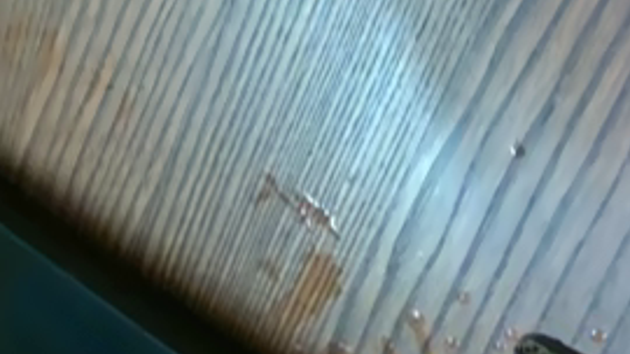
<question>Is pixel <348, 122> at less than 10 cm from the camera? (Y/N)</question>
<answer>N</answer>
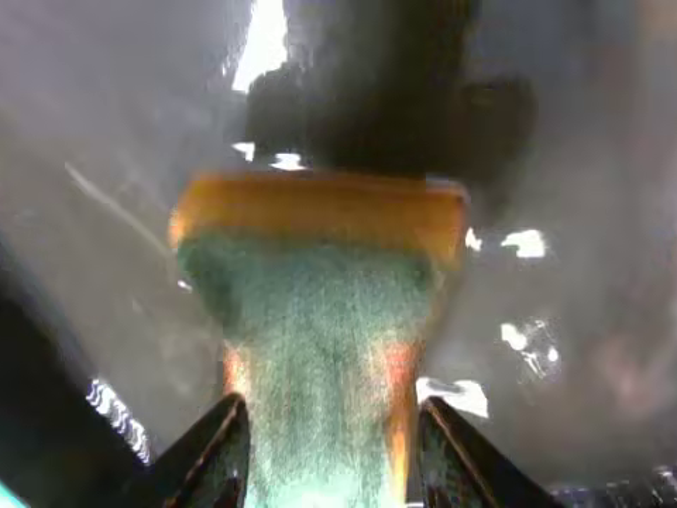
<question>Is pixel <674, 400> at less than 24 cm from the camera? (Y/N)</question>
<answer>Y</answer>
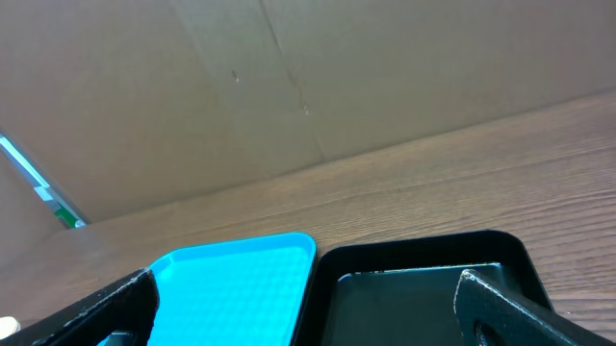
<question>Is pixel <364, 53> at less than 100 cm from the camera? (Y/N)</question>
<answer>Y</answer>
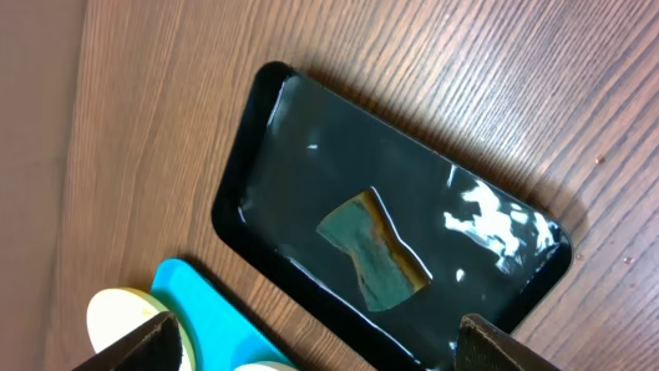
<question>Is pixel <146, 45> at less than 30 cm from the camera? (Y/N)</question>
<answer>N</answer>
